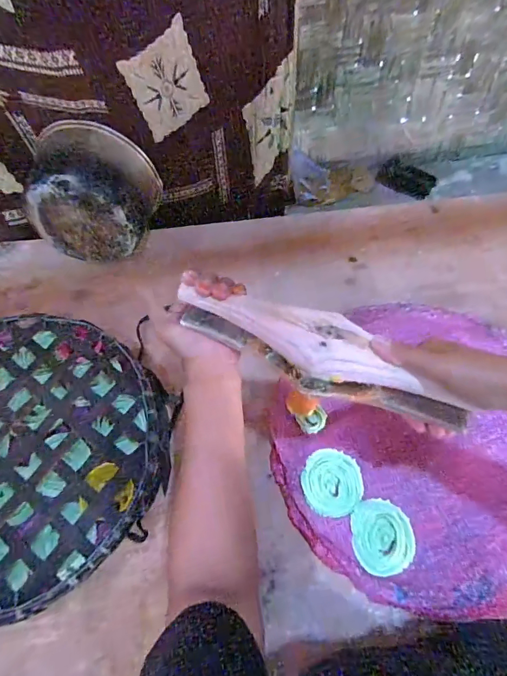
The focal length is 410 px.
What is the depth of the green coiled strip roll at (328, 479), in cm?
48.8
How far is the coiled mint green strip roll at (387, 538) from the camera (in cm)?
46.0
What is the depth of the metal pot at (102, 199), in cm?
61.5
